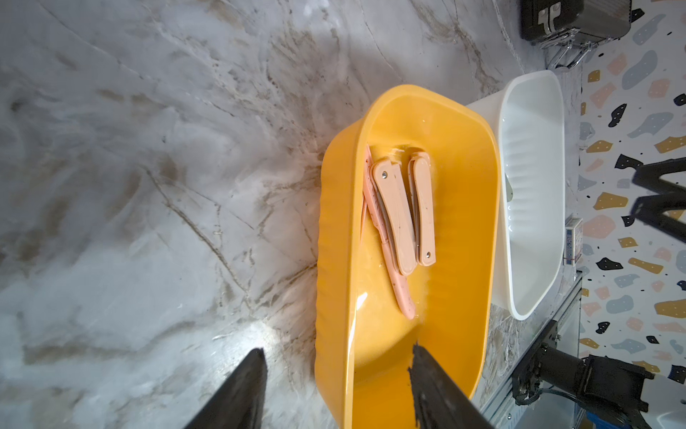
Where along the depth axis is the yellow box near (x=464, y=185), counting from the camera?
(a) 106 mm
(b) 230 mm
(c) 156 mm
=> b
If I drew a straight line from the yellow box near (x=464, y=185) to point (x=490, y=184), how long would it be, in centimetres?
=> 2.2 cm
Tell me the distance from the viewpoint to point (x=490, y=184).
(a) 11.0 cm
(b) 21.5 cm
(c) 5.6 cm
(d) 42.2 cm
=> b
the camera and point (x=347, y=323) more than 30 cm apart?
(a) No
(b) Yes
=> a
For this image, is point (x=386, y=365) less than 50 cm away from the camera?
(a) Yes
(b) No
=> a
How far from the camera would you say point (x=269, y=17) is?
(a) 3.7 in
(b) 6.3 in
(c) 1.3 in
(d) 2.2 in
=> b
